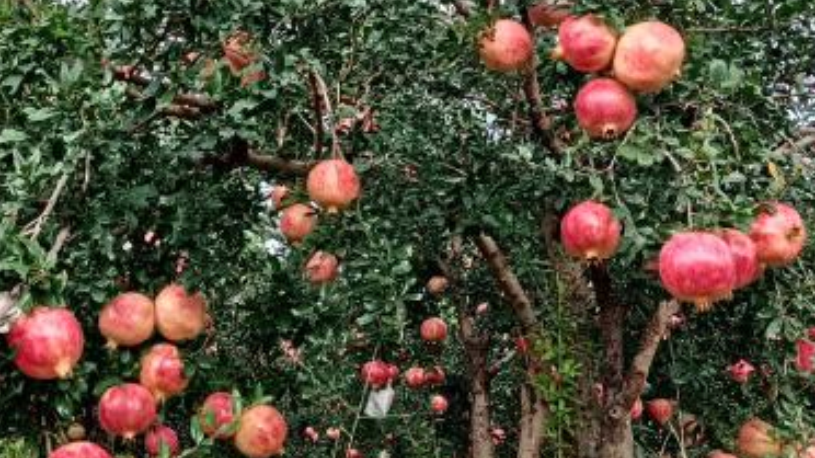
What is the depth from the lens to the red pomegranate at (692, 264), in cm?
249.4
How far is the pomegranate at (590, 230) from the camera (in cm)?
275.6
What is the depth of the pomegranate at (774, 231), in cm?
285.5
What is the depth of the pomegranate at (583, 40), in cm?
270.3
